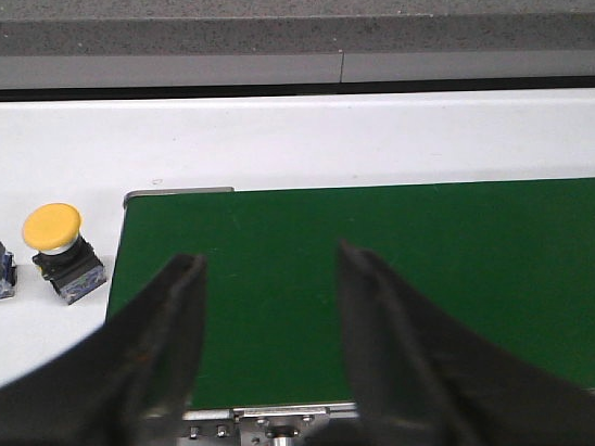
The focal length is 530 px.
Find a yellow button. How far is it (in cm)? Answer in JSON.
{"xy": [52, 225], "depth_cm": 36.2}
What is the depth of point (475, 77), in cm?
56.6
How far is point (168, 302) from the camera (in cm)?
9.3
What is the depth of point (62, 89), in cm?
56.6
